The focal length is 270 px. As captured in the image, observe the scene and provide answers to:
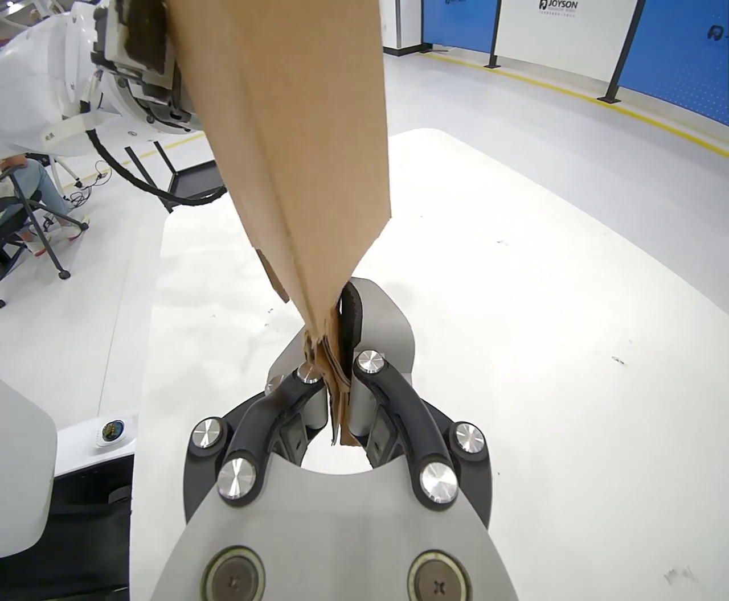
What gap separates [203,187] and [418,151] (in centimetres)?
105.2

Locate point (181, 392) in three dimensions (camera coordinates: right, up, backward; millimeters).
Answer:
(-169, -98, -286)

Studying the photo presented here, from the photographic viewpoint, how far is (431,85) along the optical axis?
9.098 ft

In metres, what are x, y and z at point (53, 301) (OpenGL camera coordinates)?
(-1.547, -0.016, -1.424)

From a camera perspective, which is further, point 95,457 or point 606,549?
point 95,457

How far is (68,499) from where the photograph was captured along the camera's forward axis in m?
0.527

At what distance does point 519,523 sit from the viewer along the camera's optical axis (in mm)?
178

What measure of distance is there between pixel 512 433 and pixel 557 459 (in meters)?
0.035

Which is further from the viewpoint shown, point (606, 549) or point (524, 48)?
point (524, 48)

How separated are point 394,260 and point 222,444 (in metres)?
0.307

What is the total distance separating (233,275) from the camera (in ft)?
1.257

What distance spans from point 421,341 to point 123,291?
1609 mm

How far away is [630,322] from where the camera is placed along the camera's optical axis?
247 millimetres

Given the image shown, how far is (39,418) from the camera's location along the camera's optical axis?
278 mm

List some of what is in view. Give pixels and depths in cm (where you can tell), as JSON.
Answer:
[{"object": "carton", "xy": [302, 142]}, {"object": "table", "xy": [540, 283], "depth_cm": 29.4}]

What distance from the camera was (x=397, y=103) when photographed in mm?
2593

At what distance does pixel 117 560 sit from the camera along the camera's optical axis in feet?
1.564

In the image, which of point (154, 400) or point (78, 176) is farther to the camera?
point (78, 176)
